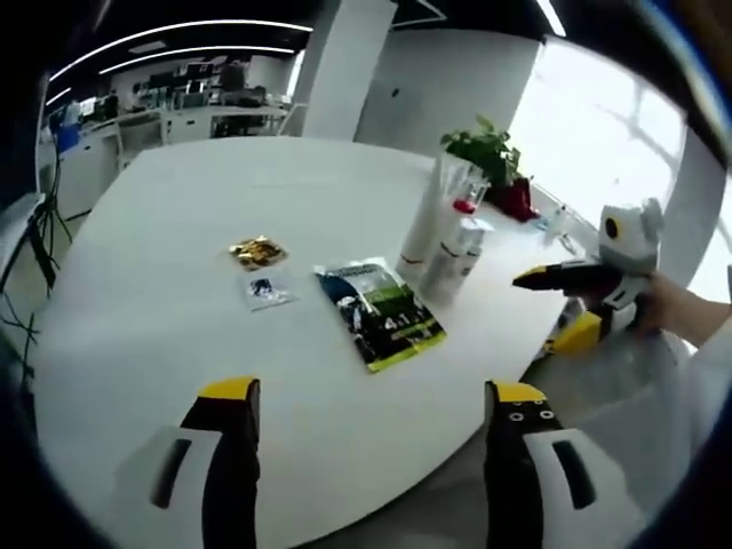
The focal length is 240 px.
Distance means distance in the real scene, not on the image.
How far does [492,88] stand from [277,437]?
3.025 metres

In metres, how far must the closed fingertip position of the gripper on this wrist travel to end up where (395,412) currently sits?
0.114

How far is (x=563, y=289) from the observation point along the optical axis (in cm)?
21.2

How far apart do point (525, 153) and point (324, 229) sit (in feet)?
7.915

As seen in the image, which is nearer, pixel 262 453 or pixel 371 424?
pixel 262 453

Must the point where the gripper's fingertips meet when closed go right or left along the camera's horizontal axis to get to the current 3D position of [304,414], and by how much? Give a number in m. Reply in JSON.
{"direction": "left", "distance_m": 0.055}

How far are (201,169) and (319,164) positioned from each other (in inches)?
14.38

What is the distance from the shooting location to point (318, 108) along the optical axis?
2290mm

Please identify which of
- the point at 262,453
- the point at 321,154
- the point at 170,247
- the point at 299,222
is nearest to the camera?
the point at 262,453

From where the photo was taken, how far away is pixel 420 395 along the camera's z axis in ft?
0.731

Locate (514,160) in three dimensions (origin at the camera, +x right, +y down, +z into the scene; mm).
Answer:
(623, -498, 842)

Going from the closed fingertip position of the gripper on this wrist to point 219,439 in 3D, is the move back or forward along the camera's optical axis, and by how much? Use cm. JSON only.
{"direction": "back", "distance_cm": 7.0}

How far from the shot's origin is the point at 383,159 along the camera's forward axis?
3.194 ft

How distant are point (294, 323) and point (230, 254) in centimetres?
14.8

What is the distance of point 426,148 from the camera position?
2663mm

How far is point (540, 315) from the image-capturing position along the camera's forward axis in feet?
1.304

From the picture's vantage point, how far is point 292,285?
29.1 centimetres

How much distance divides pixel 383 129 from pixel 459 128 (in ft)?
3.920

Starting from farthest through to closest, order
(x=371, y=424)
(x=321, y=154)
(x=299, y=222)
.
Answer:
(x=321, y=154) > (x=299, y=222) > (x=371, y=424)

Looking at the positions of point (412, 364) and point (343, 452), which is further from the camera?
point (412, 364)

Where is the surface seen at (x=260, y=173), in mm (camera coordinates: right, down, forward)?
(-286, -259, 537)

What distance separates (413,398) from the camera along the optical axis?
21.8cm

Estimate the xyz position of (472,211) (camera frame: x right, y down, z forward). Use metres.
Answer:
(0.145, -0.091, 0.318)

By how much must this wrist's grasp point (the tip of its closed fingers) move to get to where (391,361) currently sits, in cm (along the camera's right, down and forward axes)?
(2.4, 4.2, 12.1)

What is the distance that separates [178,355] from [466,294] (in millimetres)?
403

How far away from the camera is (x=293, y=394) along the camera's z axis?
0.626 feet

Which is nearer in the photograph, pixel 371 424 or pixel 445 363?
pixel 371 424
